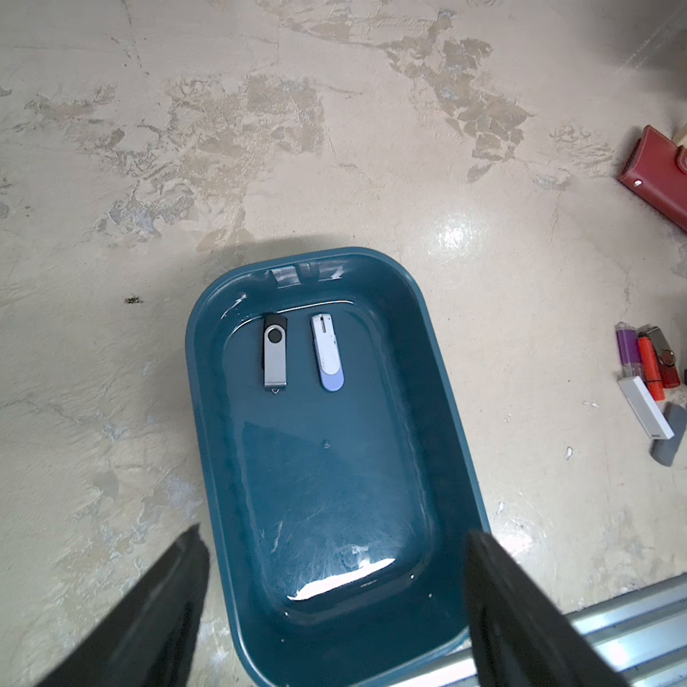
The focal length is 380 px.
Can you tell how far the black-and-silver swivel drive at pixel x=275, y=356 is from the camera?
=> 297 mm
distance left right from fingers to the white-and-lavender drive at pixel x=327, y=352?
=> left 12 mm
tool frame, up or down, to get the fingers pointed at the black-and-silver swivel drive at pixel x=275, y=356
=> down
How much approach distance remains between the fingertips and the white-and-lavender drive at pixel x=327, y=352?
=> 203 mm
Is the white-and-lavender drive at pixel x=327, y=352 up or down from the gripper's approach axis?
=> down
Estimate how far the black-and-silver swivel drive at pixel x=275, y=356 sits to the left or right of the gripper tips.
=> left 52 mm
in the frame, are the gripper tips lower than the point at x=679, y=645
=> no
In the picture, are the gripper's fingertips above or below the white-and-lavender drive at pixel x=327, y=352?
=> below
